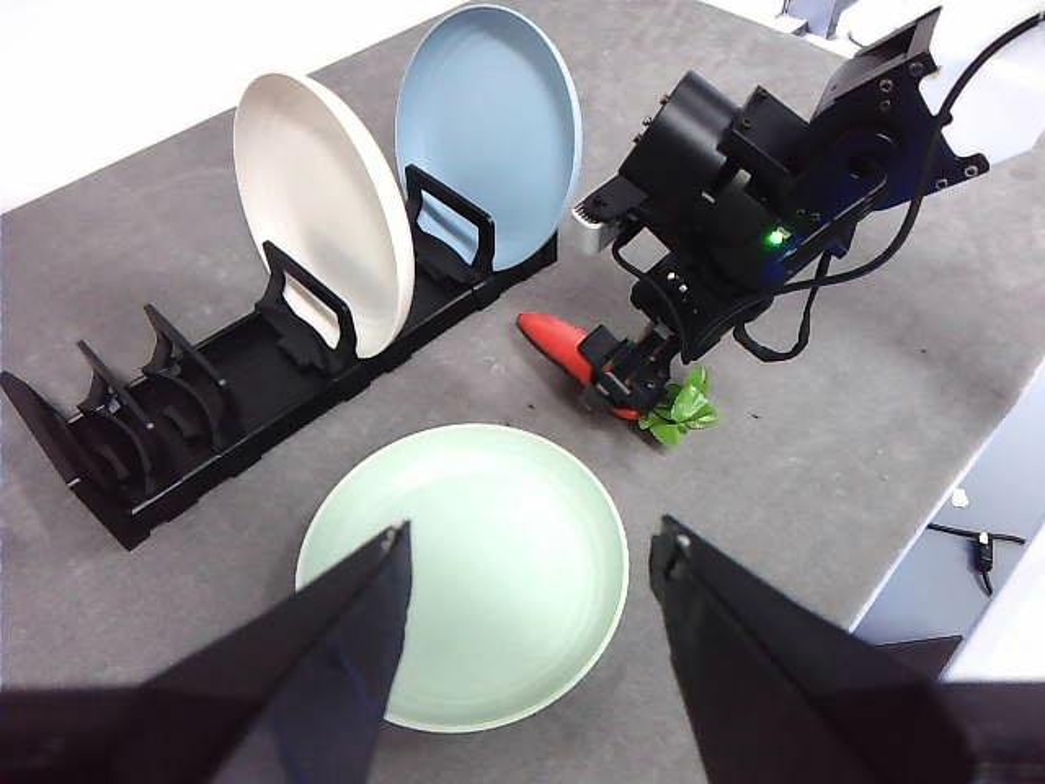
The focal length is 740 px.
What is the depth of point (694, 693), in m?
0.11
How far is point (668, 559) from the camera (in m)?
0.12
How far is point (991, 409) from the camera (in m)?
0.55
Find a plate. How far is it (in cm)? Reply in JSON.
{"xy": [516, 534], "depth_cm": 48.5}
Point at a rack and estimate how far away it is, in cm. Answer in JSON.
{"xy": [154, 440], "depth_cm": 48.6}
